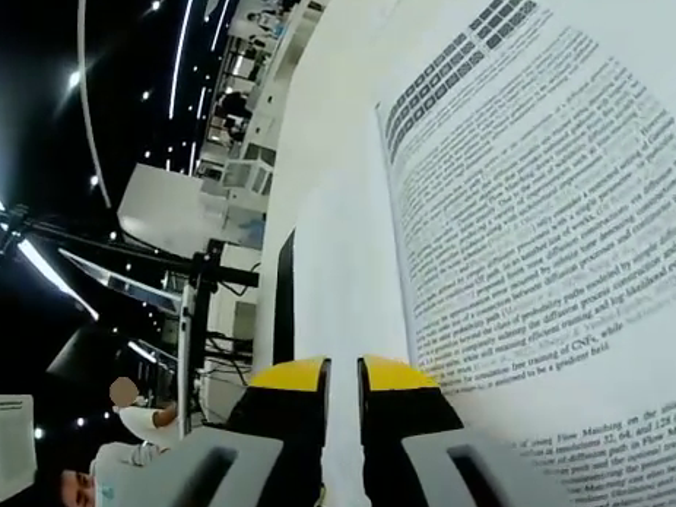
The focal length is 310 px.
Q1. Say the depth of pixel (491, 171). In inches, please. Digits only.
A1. 4.3

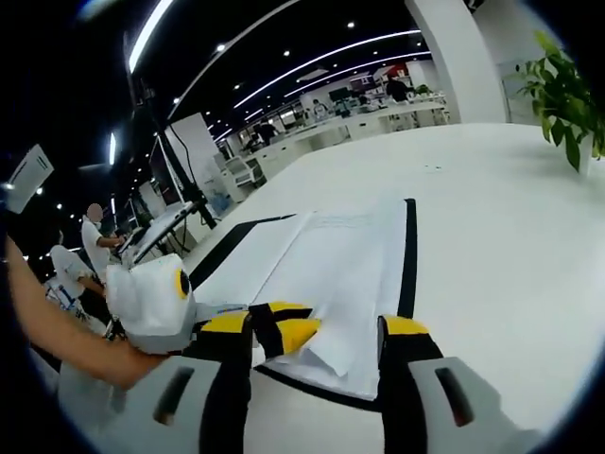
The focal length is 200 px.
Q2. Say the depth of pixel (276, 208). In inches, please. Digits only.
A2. 21.8

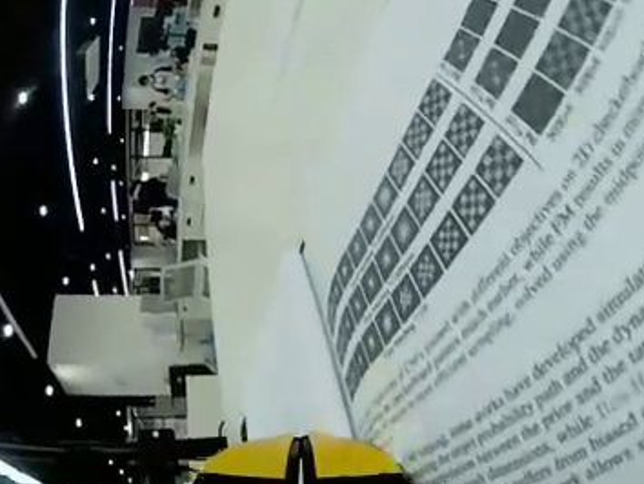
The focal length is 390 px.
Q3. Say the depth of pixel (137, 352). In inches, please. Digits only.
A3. 150.2

